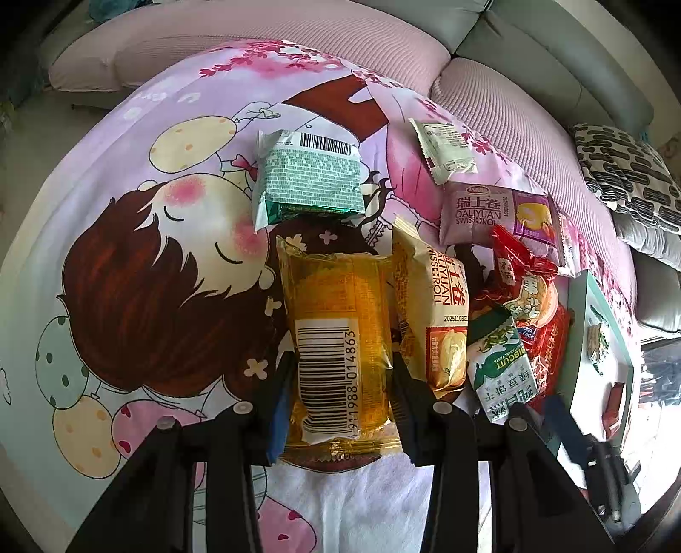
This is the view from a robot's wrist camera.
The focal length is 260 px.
> What depth does the camera see the surface at (241,417) at?
A) 6.9 centimeters
B) 4.6 centimeters
A
> For this image, determine the depth of the surface at (280,307).
A) 3.3 centimeters
B) 8.7 centimeters
C) 14.1 centimeters
D) 5.4 centimeters
C
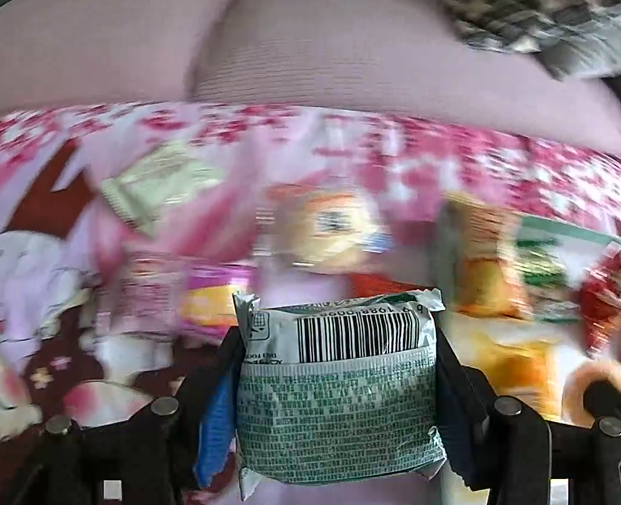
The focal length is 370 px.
> What depth does the camera see the surface at (400,367) at?
A) 9.3 centimeters
B) 6.5 centimeters
C) 13.4 centimeters
D) 4.5 centimeters
A
> For this image, determine the depth of the surface at (497,349).
A) 20.4 centimeters
B) 12.8 centimeters
A
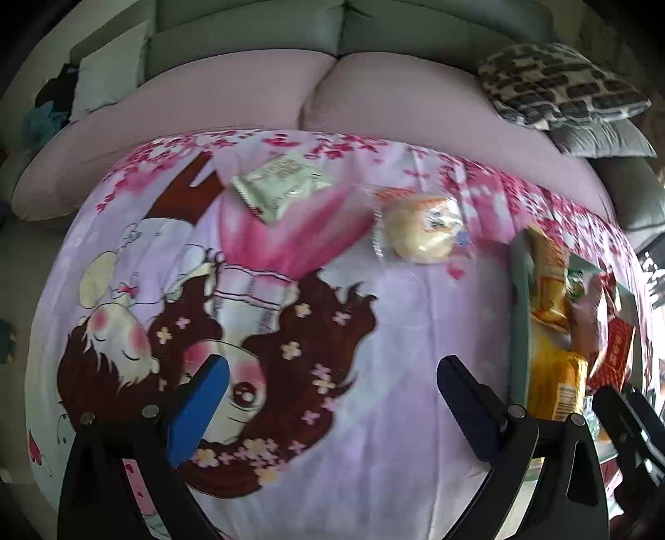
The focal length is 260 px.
> What depth does the camera see the surface at (517,261) at?
A) 38.4 centimeters
B) 19.1 centimeters
B
> For this image, determine the depth of the surface at (393,244).
A) 9.1 centimeters
B) 18.1 centimeters
B
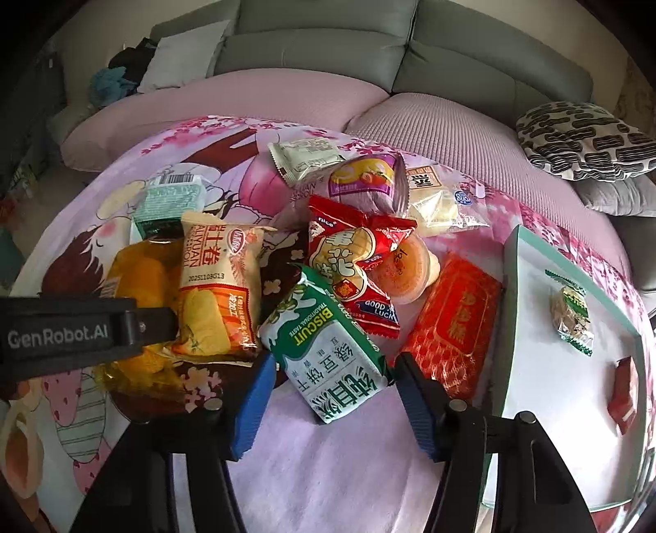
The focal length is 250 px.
> What depth does the camera see the surface at (356,296) at?
A) 12.2 centimeters
B) 21.7 centimeters
A
> For this image, determine the depth of the surface at (541,224).
A) 24.9 centimeters
B) 47.7 centimeters
C) 91.4 centimeters
A
